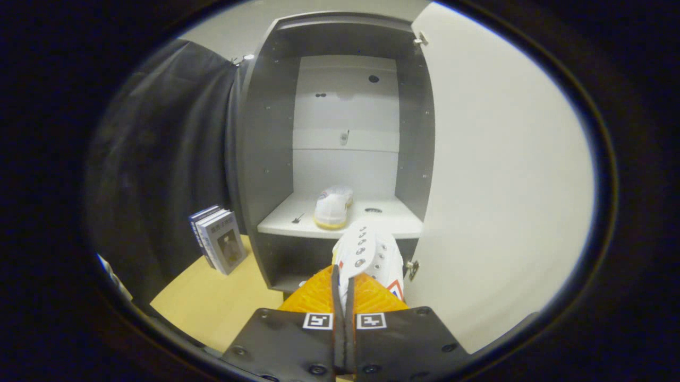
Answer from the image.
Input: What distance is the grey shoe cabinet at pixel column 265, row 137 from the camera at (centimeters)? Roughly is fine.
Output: ~34 centimeters.
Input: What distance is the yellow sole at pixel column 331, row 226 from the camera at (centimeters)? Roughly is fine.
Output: ~31 centimeters.
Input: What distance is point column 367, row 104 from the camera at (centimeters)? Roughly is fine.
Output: ~50 centimeters.
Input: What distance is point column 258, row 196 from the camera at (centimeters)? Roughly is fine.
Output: ~33 centimeters.
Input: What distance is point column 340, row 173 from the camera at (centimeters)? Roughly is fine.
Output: ~57 centimeters.
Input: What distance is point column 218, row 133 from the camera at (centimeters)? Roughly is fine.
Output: ~59 centimeters.
